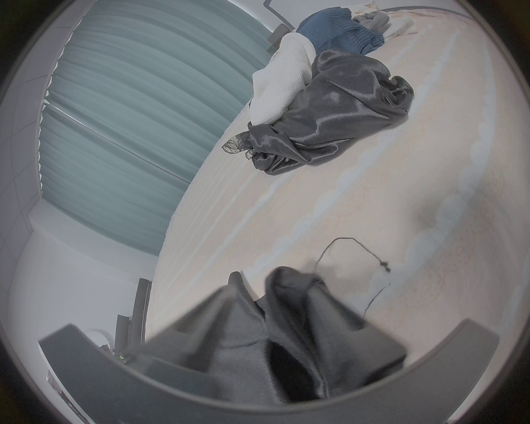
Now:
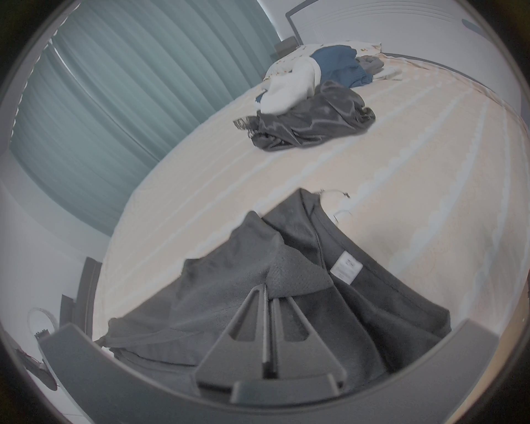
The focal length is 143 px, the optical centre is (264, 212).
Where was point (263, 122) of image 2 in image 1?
[254, 139]
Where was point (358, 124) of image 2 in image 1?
[390, 108]
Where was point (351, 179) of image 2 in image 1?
[396, 227]
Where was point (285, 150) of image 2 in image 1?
[292, 172]
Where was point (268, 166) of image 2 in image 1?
[272, 199]
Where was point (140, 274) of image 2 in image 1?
[174, 309]
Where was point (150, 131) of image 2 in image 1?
[175, 158]
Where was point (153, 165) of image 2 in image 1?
[186, 187]
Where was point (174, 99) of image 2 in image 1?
[189, 123]
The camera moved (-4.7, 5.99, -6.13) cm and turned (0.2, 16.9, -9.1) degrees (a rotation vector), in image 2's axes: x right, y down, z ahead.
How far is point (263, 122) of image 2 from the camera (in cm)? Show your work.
In image 1: (254, 139)
Lens distortion: too large to triangulate
Depth by eye ≈ 23.4 cm
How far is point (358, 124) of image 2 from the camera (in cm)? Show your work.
In image 1: (390, 108)
Lens distortion: too large to triangulate
Depth by eye ≈ 16.6 cm
